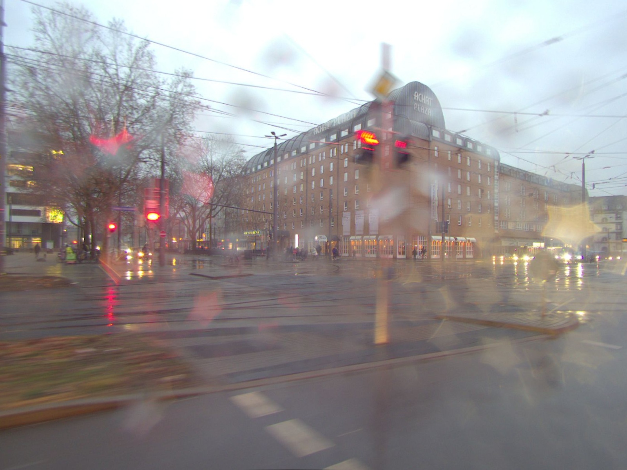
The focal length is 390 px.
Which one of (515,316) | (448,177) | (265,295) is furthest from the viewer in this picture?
(448,177)

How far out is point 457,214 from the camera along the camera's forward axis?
2890 inches

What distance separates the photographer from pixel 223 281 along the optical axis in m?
16.1

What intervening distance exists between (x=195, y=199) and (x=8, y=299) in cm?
6544

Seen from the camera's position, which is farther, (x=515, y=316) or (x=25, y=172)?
(x=25, y=172)

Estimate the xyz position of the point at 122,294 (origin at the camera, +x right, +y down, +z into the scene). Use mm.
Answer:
(-5923, 1784, 11666)

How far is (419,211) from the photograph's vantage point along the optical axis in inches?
2560

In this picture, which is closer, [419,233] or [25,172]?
[25,172]

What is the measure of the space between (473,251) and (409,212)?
21.7 meters

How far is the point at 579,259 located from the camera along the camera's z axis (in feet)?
155

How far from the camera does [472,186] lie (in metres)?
76.9

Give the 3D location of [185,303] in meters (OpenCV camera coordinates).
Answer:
(-3.44, 1.77, 10.14)

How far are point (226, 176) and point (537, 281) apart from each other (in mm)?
59333

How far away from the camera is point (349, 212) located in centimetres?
7458

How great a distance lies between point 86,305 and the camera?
9561 millimetres

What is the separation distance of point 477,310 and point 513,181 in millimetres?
19732

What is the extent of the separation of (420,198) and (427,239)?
6.87 metres

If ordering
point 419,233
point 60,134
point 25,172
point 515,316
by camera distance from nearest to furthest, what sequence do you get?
point 515,316 → point 60,134 → point 25,172 → point 419,233

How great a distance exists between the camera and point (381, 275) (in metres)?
6.10

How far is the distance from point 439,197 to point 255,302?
6315 centimetres

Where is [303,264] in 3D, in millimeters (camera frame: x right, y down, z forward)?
(-1133, 2956, 40844)

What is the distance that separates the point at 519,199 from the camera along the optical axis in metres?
25.3

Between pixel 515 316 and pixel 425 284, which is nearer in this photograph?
pixel 515 316
